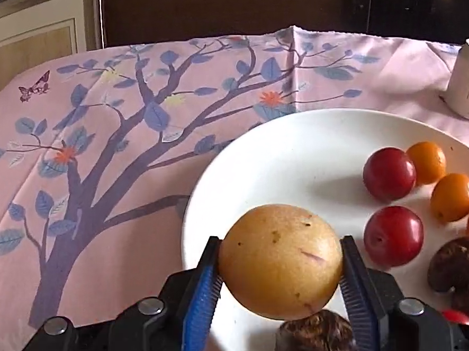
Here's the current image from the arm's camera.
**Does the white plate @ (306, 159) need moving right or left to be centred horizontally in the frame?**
left

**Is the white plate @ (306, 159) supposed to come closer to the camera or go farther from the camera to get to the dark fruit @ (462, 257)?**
closer

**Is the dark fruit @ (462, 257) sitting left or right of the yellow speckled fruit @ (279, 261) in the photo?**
right

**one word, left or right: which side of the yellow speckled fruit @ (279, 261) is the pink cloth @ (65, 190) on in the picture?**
left

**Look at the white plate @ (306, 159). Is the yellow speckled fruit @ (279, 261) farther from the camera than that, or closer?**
closer

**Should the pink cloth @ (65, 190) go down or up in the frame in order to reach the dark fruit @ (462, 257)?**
down

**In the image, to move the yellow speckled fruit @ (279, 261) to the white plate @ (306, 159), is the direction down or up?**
up

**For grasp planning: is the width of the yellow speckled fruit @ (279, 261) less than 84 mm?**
yes

